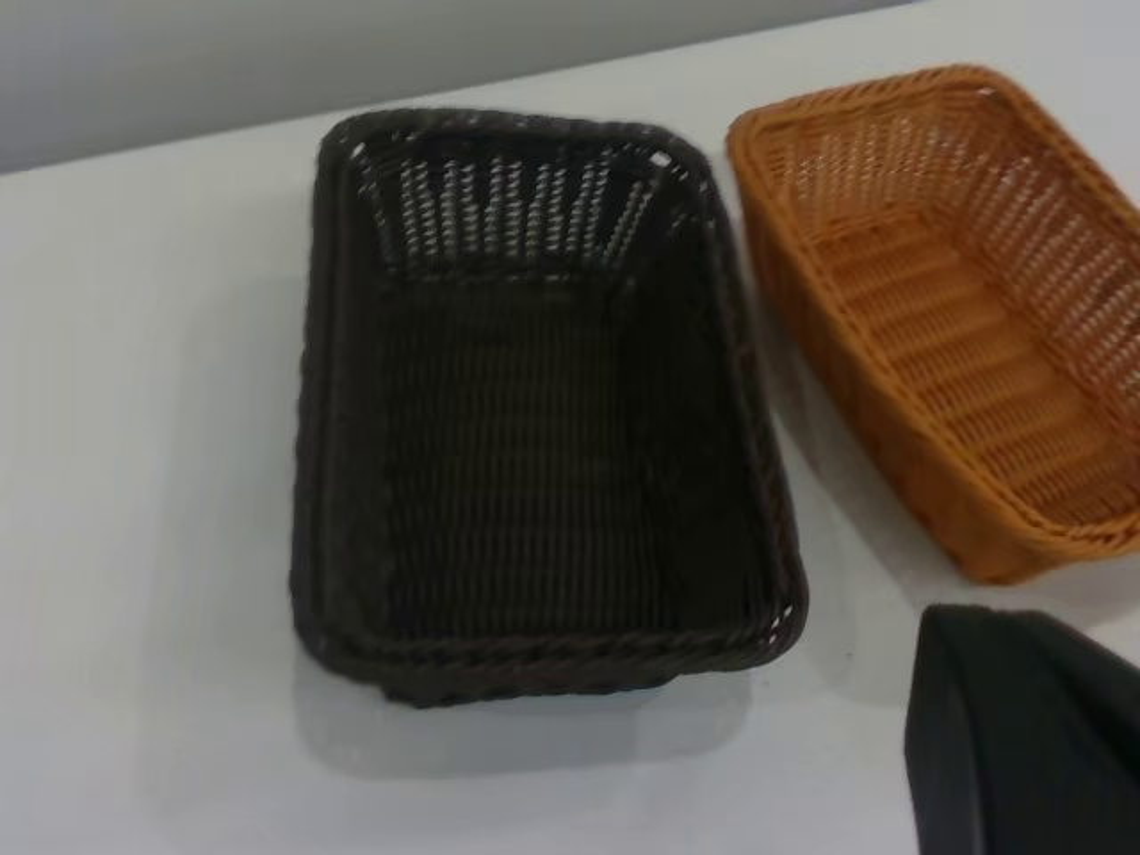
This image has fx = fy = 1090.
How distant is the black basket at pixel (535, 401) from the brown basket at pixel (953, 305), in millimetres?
Estimated: 266mm.

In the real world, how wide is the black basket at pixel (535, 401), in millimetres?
Roughly 202mm.

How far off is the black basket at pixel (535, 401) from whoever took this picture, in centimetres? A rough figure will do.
Its depth is about 58cm.

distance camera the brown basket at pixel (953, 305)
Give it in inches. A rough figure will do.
Depth: 26in.

